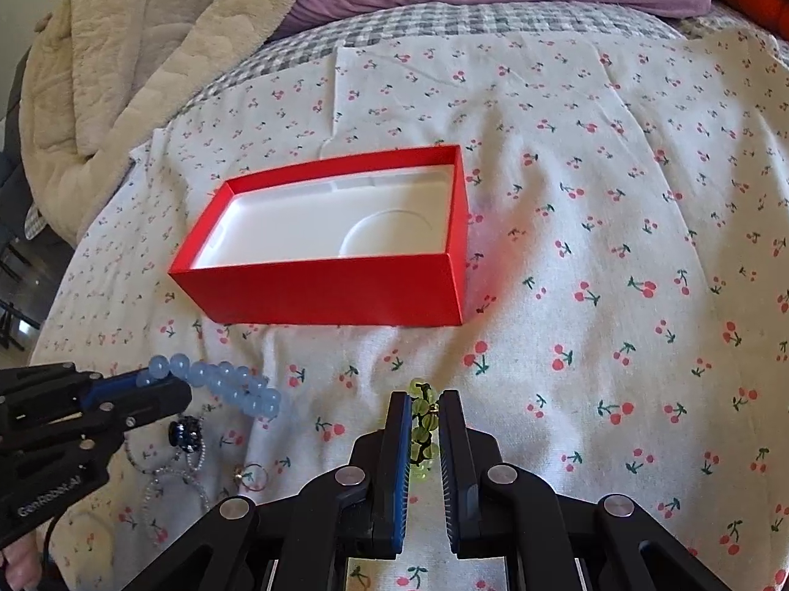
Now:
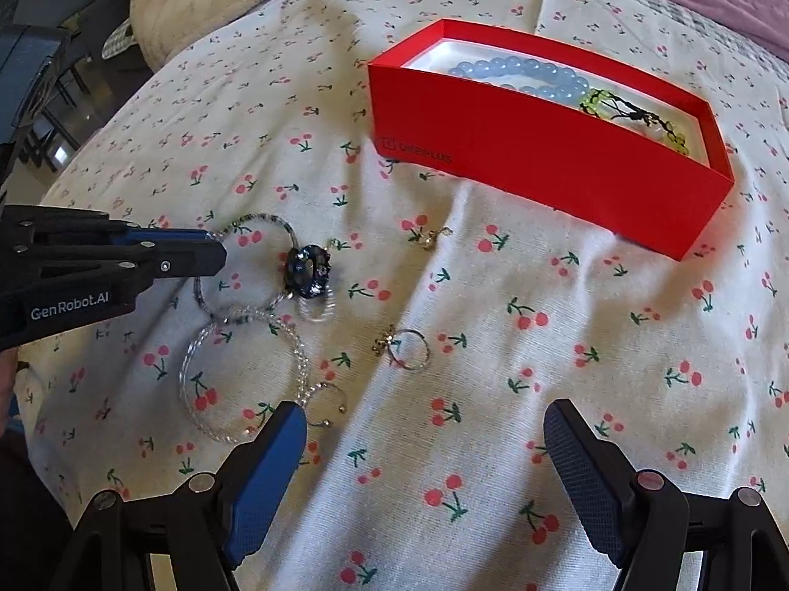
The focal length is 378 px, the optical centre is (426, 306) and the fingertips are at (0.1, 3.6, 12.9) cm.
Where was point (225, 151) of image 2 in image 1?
[126, 346]
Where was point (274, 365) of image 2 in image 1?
[191, 505]
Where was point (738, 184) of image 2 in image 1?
[534, 200]
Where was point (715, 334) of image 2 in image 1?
[496, 391]
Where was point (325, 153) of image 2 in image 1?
[184, 333]
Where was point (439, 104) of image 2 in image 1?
[226, 286]
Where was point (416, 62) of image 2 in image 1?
[206, 246]
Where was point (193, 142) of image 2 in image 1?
[106, 340]
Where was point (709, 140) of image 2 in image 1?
[454, 199]
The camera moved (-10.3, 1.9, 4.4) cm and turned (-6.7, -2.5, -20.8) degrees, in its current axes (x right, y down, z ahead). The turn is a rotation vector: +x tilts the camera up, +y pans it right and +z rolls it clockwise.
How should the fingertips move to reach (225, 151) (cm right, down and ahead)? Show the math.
Same point in image 1: (126, 346)
Lens distortion: too large to triangulate
Depth by eye ≈ 21.3 cm
Right of the camera ≈ -13.5 cm
Down from the camera ≈ -10.5 cm
Offset = (right, down, depth) - fingertips = (-13.5, -10.5, 21.3) - (0.1, 3.6, 12.9) = (-13.6, -14.1, 8.4) cm
Is that point where the fingertips would close? no
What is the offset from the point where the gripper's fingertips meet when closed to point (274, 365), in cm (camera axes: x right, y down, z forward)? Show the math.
Same point in image 1: (191, 505)
Lens distortion: too large to triangulate
Depth by eye ≈ 14.8 cm
Right of the camera ≈ -6.4 cm
Down from the camera ≈ 2.5 cm
Offset = (right, down, depth) - fingertips = (-6.4, 2.5, 14.8) - (0.1, 3.6, 12.9) = (-6.5, -1.1, 1.9) cm
Is that point where the fingertips would close? no
